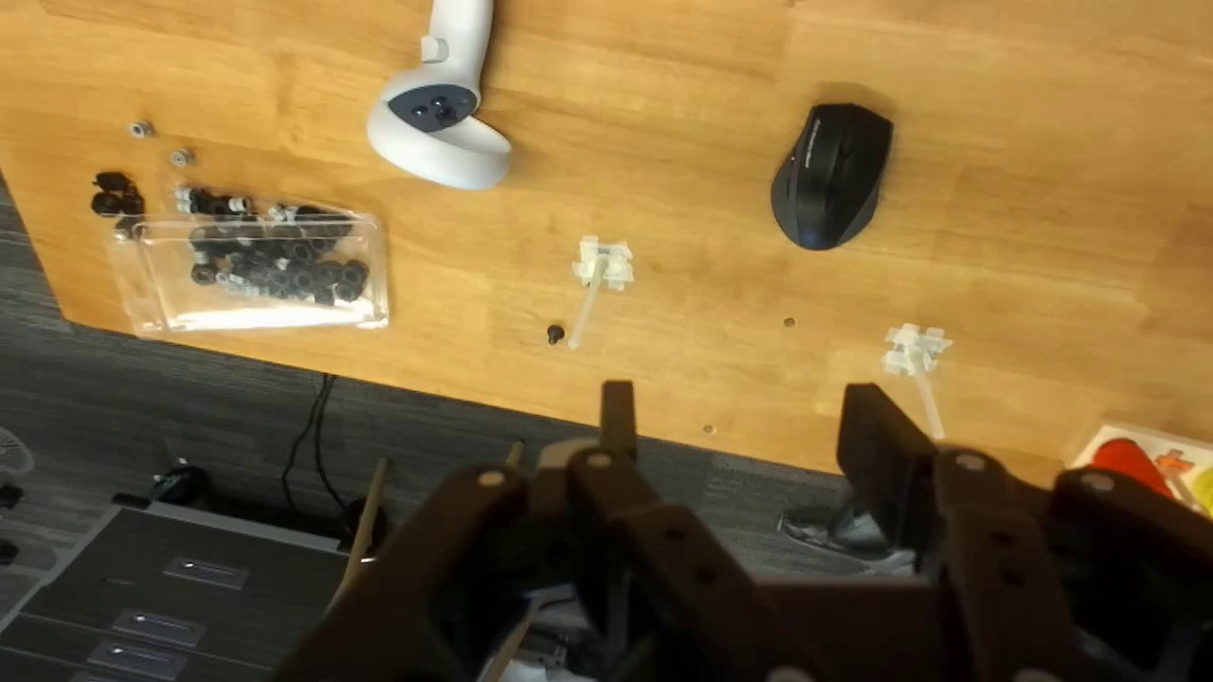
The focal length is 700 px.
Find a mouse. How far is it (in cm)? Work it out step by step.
Position in the image: (831, 171)
Endpoints: (799, 245), (867, 109)
Span in pixels = sqrt((867 - 799)^2 + (245 - 109)^2) = 152 px
True span ≈ 9.8 cm
Distance = focal length * true span / span in pixels = 700 * 9.8 / 152 = 45.1 cm
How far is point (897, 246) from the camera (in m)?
0.506
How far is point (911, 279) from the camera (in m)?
0.519
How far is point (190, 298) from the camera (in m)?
0.629
